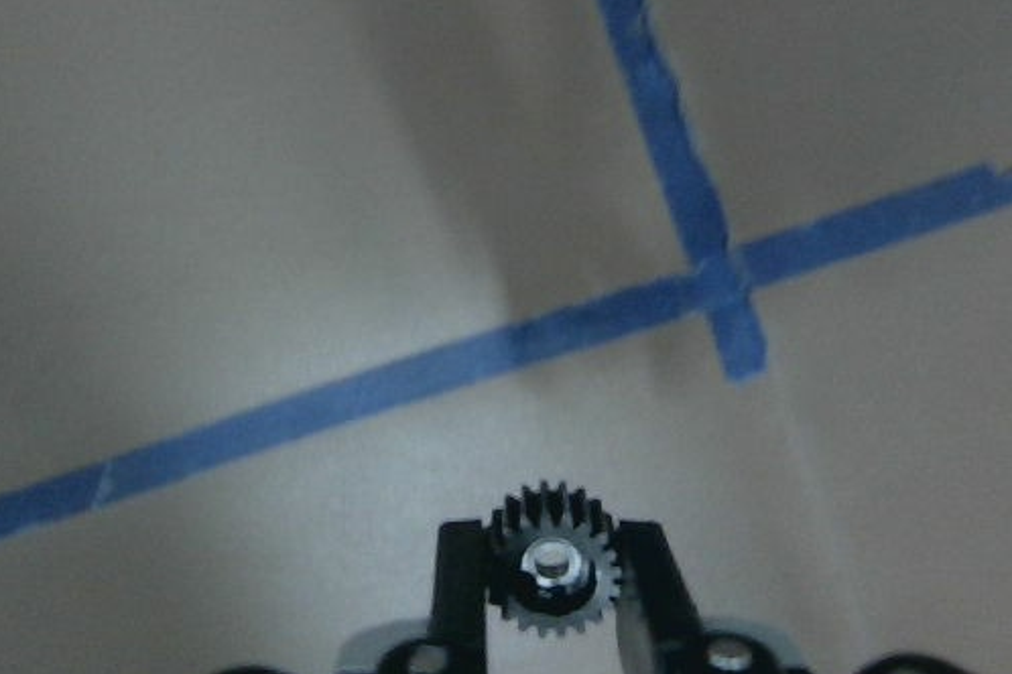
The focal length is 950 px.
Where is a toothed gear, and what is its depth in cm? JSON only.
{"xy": [549, 534], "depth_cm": 14.2}
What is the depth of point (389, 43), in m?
0.183
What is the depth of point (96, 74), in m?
0.189
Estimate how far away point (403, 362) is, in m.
0.197
